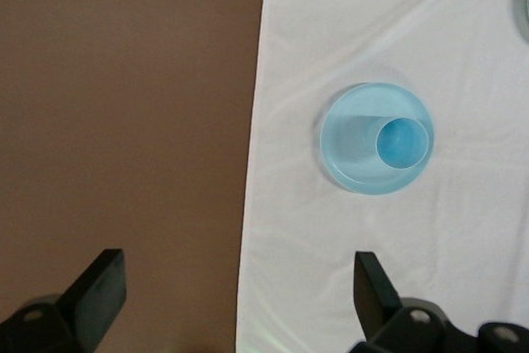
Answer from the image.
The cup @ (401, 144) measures 7.4 cm across.
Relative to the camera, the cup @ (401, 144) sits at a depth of 59.9 cm.
